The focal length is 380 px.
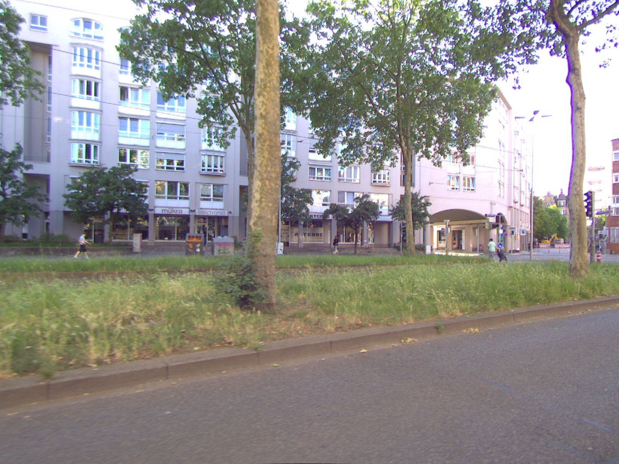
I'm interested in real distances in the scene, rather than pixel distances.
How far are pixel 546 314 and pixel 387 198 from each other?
120ft

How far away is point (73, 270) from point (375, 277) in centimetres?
1009

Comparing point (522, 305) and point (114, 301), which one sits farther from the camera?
point (522, 305)

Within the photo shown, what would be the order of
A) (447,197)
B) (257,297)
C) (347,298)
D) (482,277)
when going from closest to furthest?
(257,297) → (347,298) → (482,277) → (447,197)

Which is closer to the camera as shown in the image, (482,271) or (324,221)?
(482,271)

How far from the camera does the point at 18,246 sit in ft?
89.3

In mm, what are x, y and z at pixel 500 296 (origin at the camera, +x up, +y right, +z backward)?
(-1274, 3907, -7776)

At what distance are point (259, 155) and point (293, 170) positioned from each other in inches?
1324

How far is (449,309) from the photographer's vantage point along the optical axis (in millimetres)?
6658

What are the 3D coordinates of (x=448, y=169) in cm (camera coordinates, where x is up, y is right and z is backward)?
(738, 1715, -4689)

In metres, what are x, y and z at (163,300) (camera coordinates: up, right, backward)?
(-1.10, -2.43, -6.35)

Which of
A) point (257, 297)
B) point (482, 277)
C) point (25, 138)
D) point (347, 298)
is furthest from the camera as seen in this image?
point (25, 138)

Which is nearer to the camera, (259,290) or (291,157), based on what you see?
(259,290)

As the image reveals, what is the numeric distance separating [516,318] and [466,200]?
43.8 metres

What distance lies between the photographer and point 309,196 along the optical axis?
35.3 meters

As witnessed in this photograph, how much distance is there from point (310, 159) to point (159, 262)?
27858 mm

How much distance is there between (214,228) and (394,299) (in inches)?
1342

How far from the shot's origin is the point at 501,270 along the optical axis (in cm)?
1092

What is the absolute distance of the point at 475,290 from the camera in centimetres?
789

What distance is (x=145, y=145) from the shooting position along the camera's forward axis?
35.4 m

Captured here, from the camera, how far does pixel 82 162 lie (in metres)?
33.4

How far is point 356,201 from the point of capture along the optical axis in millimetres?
36306

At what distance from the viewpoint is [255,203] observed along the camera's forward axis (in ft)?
20.4
